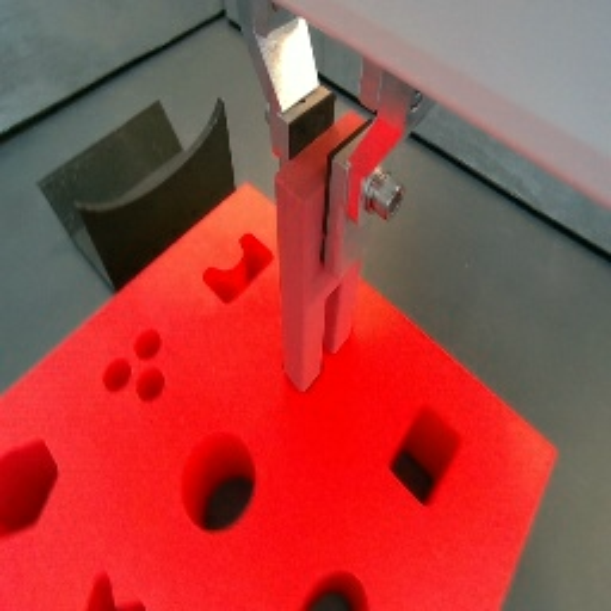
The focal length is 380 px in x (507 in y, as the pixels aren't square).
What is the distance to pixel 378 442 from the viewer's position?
0.607 feet

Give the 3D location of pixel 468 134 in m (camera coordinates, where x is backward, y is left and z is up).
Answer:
(-0.340, -0.156, 0.119)

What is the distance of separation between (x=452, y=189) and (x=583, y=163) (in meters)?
0.30

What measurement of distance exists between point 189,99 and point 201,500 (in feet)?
1.09

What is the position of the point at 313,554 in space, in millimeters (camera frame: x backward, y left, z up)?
(-162, -7, -81)

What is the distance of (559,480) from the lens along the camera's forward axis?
0.739ft

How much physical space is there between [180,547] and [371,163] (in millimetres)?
144

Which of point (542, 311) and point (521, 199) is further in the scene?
point (521, 199)

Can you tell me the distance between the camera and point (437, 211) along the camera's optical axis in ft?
1.08

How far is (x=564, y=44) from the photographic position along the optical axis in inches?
2.25

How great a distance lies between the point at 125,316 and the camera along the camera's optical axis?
0.722 ft

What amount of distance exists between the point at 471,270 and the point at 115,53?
0.42 m

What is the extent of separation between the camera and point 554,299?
286mm

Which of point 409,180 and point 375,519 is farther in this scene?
point 409,180

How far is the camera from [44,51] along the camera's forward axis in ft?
1.26

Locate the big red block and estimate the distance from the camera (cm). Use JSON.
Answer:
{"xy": [287, 478], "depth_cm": 17.7}

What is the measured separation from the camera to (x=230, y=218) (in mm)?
257

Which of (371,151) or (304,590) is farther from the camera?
(304,590)
